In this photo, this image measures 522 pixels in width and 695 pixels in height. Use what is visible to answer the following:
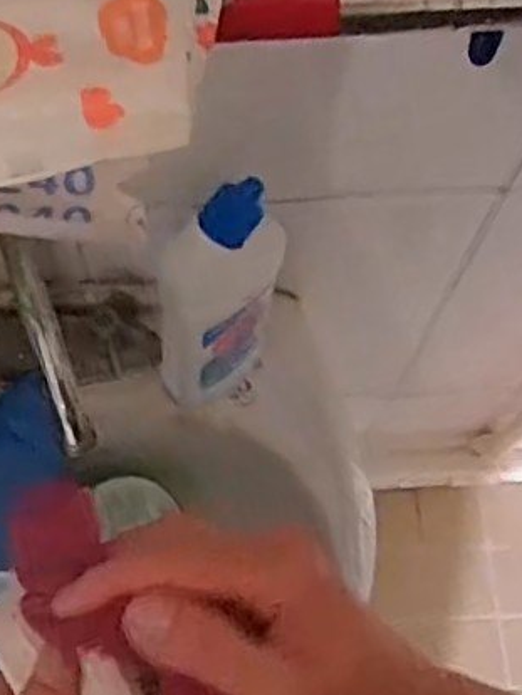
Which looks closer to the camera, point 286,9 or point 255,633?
point 286,9

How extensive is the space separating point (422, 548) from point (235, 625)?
3.844 ft

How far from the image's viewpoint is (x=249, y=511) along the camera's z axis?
0.751 m

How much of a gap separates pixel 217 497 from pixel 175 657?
1.382 feet

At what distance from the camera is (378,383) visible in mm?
1041

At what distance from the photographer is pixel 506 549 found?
1.471m

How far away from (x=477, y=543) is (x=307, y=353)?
810mm

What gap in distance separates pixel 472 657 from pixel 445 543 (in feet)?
0.552

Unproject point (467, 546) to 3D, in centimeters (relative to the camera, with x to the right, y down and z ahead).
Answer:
(30.3, 29.4, 146.9)

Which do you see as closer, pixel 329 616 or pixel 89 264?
pixel 329 616

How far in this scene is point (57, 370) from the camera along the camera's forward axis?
518 mm

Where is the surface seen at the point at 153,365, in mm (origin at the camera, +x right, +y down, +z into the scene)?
(-82, 14, 747)

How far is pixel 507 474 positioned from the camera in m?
1.268

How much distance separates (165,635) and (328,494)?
1.265ft

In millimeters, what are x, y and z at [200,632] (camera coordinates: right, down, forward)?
(-21, 100, 345)

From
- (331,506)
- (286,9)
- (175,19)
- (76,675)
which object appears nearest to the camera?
(175,19)

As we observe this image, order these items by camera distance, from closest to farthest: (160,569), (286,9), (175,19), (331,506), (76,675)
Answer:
(175,19) → (286,9) → (160,569) → (76,675) → (331,506)

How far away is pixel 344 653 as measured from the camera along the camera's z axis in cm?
36.0

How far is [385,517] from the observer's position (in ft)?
4.873

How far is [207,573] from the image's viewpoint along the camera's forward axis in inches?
13.80

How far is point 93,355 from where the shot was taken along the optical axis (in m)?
0.734

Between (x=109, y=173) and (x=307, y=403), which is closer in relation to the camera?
(x=109, y=173)

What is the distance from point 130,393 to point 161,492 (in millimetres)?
86
